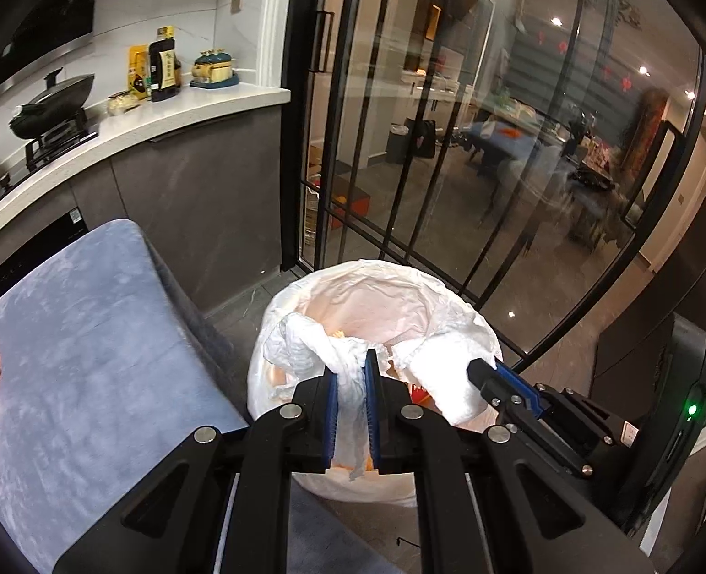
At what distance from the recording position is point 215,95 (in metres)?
0.592

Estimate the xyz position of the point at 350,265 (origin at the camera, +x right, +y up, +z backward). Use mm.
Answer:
(-3, 24, -307)

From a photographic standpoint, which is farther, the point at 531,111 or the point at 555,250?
the point at 555,250

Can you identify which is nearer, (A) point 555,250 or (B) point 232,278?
(A) point 555,250

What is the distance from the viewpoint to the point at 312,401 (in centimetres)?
8.8

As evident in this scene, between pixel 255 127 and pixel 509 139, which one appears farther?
pixel 255 127

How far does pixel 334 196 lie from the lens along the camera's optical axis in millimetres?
834

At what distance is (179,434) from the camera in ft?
0.547

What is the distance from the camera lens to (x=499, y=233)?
0.526 meters

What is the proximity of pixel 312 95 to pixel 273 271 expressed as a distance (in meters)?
0.736

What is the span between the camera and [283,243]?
1.114 metres

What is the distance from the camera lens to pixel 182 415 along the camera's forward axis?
0.584 feet

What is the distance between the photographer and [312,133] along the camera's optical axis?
816 mm

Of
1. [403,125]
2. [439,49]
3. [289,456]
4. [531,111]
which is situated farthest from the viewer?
[403,125]

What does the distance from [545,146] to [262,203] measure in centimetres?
83.6

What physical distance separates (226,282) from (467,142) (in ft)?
3.025

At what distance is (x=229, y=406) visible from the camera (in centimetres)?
19.8

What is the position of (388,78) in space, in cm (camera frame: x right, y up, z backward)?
(8.0, 47.0, -50.5)

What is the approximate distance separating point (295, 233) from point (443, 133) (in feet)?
2.494

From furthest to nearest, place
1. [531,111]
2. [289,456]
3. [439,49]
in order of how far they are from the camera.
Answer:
1. [439,49]
2. [531,111]
3. [289,456]

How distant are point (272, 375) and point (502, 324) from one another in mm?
602

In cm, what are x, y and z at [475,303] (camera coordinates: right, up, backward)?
(31.0, -4.1, -66.4)

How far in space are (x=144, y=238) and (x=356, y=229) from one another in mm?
615
